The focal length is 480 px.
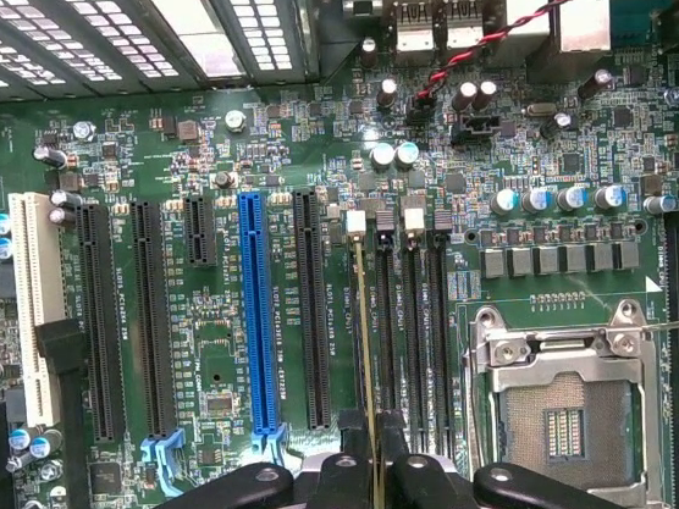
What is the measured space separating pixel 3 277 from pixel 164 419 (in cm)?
8.3

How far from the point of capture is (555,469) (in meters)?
0.183

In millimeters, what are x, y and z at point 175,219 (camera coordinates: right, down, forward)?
(-64, -14, 189)

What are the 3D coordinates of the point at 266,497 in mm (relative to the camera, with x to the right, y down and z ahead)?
(-14, 47, 91)

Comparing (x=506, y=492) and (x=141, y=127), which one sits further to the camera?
(x=141, y=127)

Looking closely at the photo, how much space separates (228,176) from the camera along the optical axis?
0.188 metres

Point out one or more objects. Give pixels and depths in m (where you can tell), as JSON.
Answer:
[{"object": "silver processor socket", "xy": [567, 415], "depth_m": 0.184}, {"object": "blue expansion socket", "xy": [250, 317], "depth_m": 0.180}, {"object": "ram", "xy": [368, 344]}]

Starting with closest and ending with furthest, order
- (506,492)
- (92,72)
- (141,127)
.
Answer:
(506,492), (92,72), (141,127)

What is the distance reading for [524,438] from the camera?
0.603 feet

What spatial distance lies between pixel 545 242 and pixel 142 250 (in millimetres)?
155

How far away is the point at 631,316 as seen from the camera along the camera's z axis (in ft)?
0.610

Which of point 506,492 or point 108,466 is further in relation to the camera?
point 108,466

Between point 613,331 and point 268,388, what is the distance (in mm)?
135

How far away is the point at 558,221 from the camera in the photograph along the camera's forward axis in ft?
0.615

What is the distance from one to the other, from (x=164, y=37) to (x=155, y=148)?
0.169 ft

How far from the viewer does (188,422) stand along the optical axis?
0.189 metres

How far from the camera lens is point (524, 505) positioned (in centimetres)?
9.0

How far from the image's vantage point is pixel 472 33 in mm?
173
